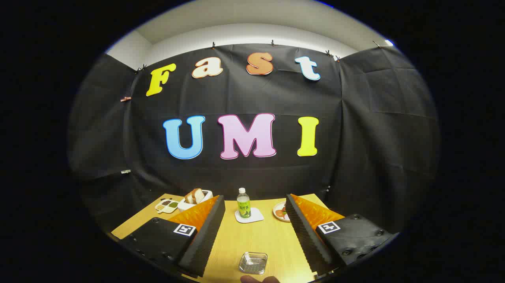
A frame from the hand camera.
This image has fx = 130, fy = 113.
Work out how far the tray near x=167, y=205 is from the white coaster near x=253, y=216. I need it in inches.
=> The distance is about 22.6 inches.
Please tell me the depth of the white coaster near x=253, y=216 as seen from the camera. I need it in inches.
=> Somewhere near 23.0 inches.
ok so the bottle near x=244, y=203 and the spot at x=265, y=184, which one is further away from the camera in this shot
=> The spot at x=265, y=184 is the more distant one.
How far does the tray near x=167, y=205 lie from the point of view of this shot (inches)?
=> Around 24.3 inches.
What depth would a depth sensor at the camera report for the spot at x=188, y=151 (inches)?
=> The spot at x=188, y=151 sits about 30.8 inches away.
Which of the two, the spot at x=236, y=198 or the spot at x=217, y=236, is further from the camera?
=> The spot at x=236, y=198 is further away.
